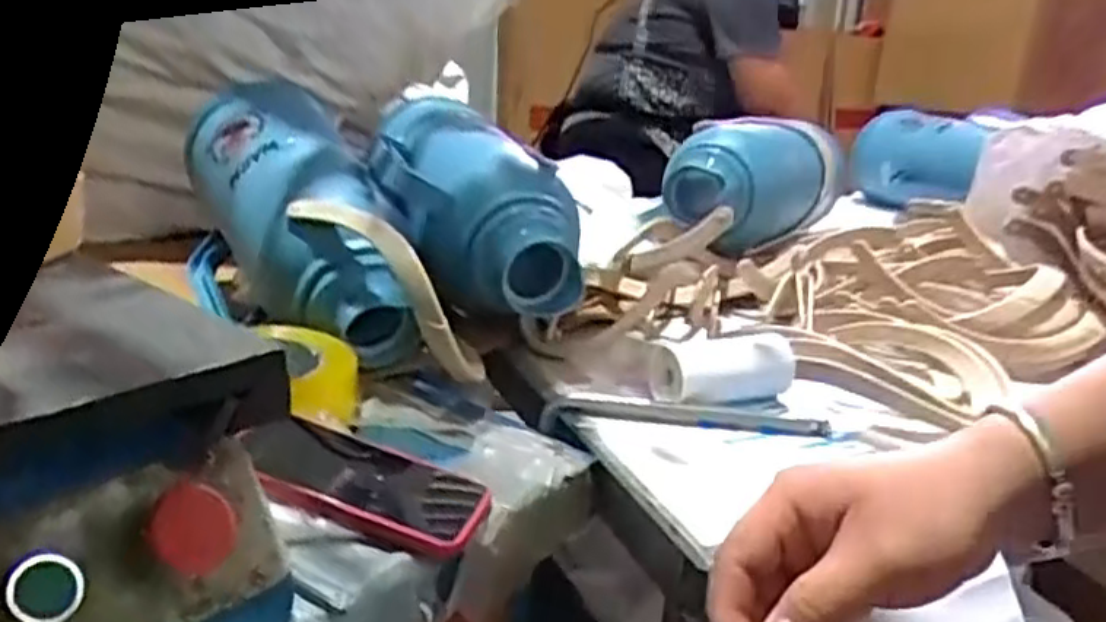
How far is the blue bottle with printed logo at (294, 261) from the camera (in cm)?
84.9
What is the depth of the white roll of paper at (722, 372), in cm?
77.4
